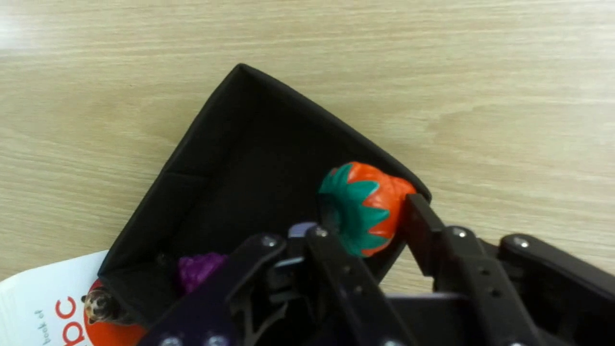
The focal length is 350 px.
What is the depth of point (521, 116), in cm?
23.0
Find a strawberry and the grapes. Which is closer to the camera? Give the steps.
Strawberry: pixel (362, 206), depth ~ 15.2 cm
Grapes: pixel (200, 270), depth ~ 23.0 cm
Depths: 15.2 < 23.0
Closer: strawberry
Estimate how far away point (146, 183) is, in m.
0.286
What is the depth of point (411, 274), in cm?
24.3
